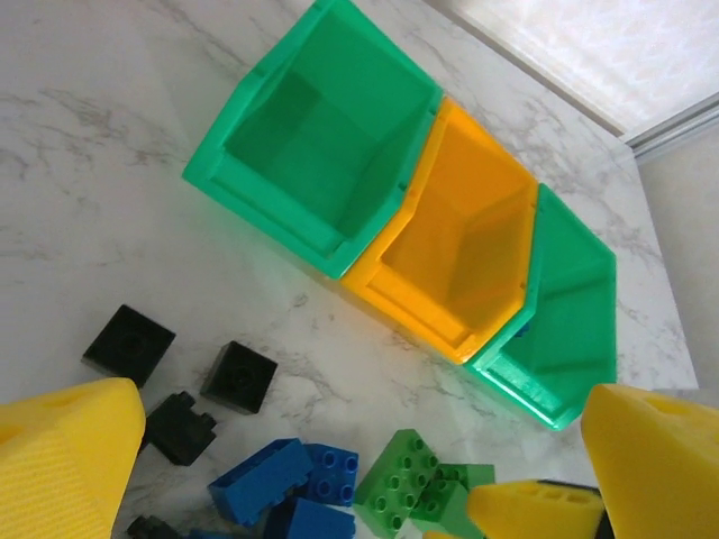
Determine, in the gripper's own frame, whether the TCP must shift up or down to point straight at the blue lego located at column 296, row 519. down
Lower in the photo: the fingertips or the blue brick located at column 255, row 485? the blue brick located at column 255, row 485
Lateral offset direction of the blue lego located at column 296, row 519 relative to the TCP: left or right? left
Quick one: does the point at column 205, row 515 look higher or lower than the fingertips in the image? lower
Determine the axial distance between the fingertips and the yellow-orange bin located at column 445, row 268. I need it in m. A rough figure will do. 0.28 m
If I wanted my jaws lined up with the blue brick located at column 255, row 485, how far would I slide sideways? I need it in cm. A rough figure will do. left by 6 cm
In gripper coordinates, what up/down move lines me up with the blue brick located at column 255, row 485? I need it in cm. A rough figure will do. down by 14 cm
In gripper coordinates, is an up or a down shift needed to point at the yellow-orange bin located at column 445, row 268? down
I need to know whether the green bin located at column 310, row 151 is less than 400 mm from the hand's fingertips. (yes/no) yes
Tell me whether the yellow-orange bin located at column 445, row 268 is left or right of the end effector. right
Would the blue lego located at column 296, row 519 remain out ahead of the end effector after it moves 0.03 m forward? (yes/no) yes
